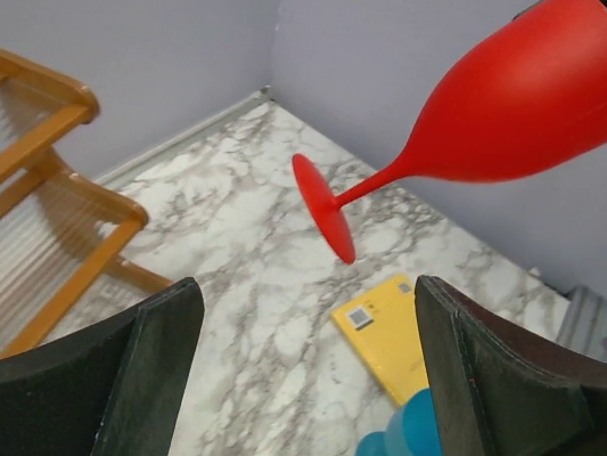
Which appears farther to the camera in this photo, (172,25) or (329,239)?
(172,25)

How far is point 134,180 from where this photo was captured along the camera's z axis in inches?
29.28

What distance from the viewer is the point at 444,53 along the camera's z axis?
71.2 centimetres

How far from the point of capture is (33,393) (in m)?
0.066

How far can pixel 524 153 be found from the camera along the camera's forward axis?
21.6 cm

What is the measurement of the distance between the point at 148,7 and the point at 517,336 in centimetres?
67.9

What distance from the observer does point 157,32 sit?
66.4 centimetres

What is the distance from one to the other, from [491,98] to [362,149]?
28.16 inches

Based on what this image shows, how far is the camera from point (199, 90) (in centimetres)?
81.4

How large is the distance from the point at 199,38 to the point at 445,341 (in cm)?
74.1

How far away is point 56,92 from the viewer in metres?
0.406

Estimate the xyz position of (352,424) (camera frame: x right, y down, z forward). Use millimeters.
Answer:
(63, 251, 564)

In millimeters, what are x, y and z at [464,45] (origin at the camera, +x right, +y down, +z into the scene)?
(252, -287, 685)

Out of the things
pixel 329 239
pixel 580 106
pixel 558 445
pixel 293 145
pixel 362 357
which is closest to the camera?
pixel 558 445

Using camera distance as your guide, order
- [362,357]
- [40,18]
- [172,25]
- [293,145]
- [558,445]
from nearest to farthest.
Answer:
[558,445] < [40,18] < [362,357] < [172,25] < [293,145]

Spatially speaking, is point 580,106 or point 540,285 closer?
point 580,106

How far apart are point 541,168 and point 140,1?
58.4 centimetres

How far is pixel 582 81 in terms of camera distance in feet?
0.637

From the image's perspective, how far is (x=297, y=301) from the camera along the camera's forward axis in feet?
2.166

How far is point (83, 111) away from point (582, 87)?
38.1 cm

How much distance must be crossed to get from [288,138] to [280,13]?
0.241 m

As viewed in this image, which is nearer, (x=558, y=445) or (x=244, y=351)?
(x=558, y=445)

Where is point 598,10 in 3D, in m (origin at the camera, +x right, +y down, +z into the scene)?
(0.132, -0.097, 0.191)
